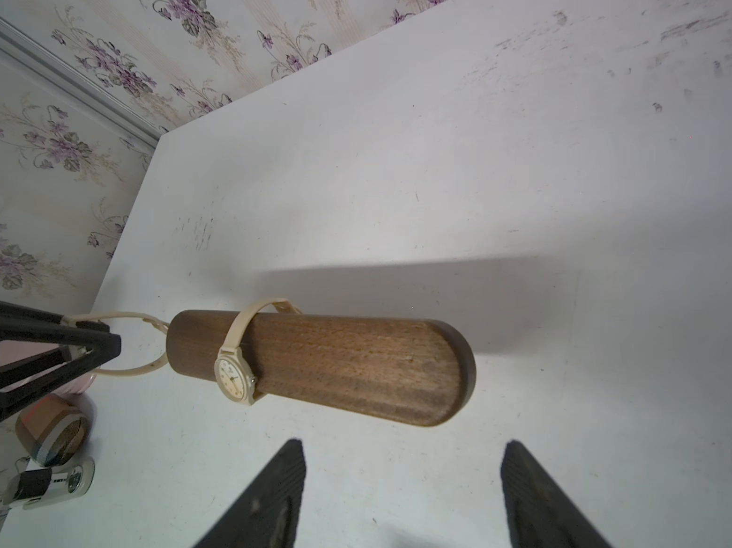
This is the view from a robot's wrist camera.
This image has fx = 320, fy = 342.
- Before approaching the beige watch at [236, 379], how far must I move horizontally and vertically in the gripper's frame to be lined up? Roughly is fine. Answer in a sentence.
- Go 11 centimetres to the left and 6 centimetres down.
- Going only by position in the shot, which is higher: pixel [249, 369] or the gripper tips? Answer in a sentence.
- In the shot, pixel [249, 369] appears higher than the gripper tips.
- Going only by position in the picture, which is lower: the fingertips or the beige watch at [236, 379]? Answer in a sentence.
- In the picture, the fingertips appear lower than the beige watch at [236, 379].
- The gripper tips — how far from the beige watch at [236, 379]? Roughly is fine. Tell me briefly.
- 16 centimetres from the fingertips.
